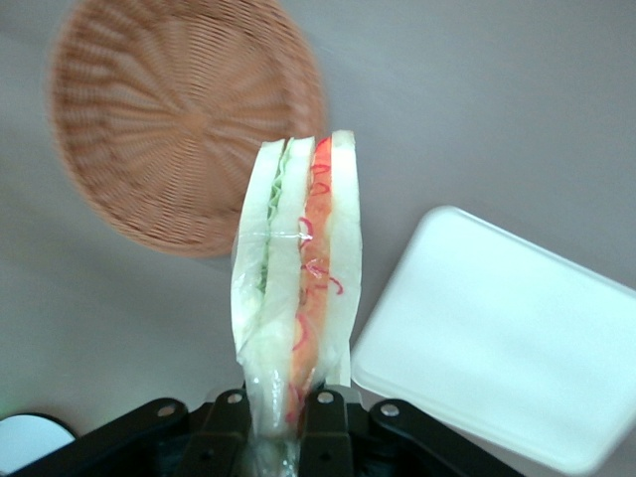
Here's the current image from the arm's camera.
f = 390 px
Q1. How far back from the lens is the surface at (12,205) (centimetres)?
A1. 48.5

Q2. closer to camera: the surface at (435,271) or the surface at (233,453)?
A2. surface at (233,453)

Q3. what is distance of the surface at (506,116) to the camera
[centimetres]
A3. 42.8

